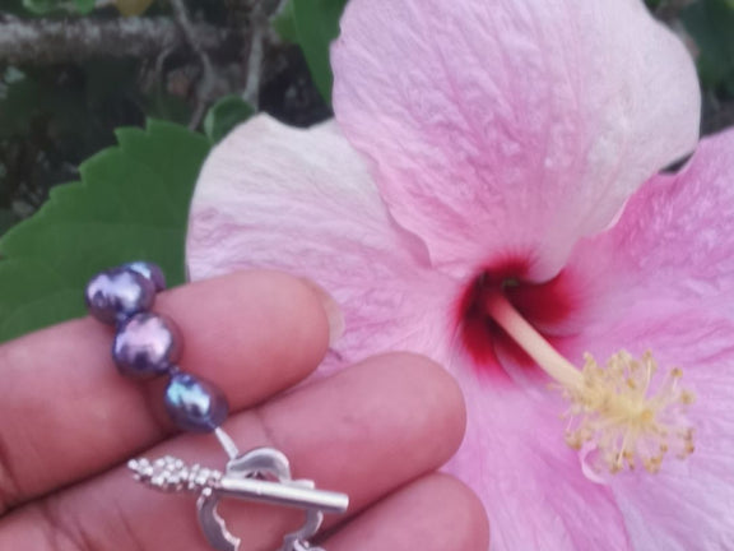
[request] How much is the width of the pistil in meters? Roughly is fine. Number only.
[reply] 0.02
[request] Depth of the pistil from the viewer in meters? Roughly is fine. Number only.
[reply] 0.23
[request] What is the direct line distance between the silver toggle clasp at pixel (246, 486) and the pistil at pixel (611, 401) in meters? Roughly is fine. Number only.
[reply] 0.06
